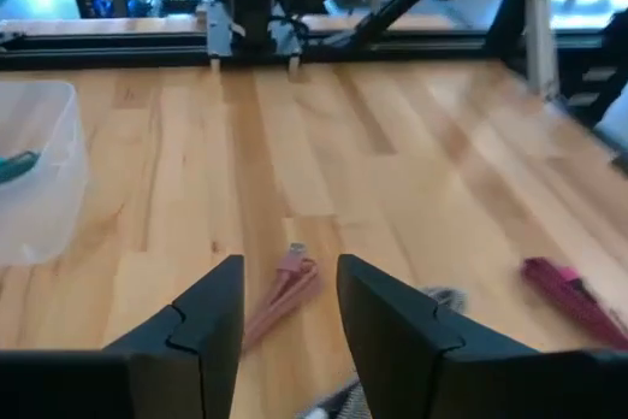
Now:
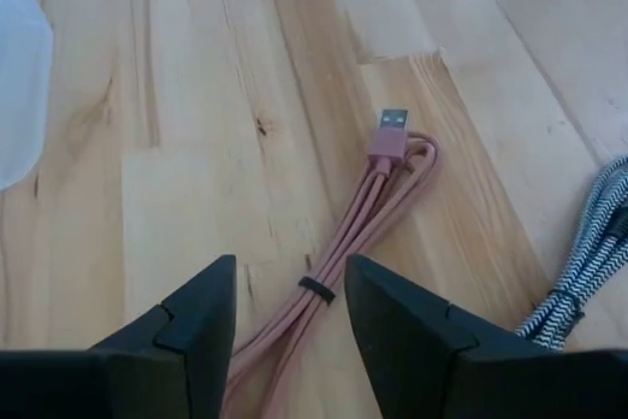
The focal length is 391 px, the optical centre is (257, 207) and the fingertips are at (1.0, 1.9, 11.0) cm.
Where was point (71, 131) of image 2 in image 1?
[88, 234]
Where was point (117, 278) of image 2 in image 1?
[101, 332]
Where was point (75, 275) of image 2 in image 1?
[71, 327]
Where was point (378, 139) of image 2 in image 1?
[284, 259]
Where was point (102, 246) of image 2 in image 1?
[95, 310]
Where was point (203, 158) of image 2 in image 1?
[174, 262]
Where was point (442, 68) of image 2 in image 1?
[336, 226]
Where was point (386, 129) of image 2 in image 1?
[290, 254]
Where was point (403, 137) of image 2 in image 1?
[299, 260]
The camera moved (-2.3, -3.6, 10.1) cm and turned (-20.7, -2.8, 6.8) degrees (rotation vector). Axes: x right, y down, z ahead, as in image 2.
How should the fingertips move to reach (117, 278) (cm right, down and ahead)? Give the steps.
Same point in image 1: (101, 332)
Lens distortion: small
Without the rotation = (101, 332) rotated by (20.7, 2.8, -6.8) degrees = (137, 201)
Disparity in y = 201 − 278 = -77 px
Pixels from centre = 201 − 207 = -6 px
Depth = (focal length × move down − pixels from centre × move ahead) ÷ disparity = (391 × (-3.6) − (-6) × 10.1) ÷ (-77) = (-1407.6 − (-60.6)) ÷ (-77) = -1347 ÷ (-77) = 17.5 cm
Right of the camera = (x − centre x) × depth ÷ focal length = (117 − 257) × 17.5 ÷ 391 = -6.3 cm
Down from the camera = (y − centre y) × depth ÷ focal length = (278 − 207) × 17.5 ÷ 391 = 3.2 cm
Offset = (right, down, depth) − fingertips = (-6.3, 3.2, 17.5) − (1.0, 1.9, 11.0) = (-7.3, 1.3, 6.5) cm
Between the fingers? no
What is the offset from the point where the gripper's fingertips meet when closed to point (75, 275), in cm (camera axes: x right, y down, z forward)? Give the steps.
Same point in image 1: (71, 327)
Lens distortion: small
Without the rotation = (71, 327) rotated by (20.7, 2.8, -6.8) degrees = (109, 200)
Disparity in y = 200 − 275 = -75 px
Pixels from centre = 200 − 207 = -7 px
Depth = (focal length × move down − pixels from centre × move ahead) ÷ disparity = (391 × (-3.6) − (-7) × 10.1) ÷ (-75) = (-1407.6 − (-70.7)) ÷ (-75) = -1336.9 ÷ (-75) = 17.8 cm
Right of the camera = (x − centre x) × depth ÷ focal length = (75 − 257) × 17.8 ÷ 391 = -8.3 cm
Down from the camera = (y − centre y) × depth ÷ focal length = (275 − 207) × 17.8 ÷ 391 = 3.1 cm
Offset = (right, down, depth) − fingertips = (-8.3, 3.1, 17.8) − (1.0, 1.9, 11.0) = (-9.3, 1.2, 6.8) cm
Between the fingers? no
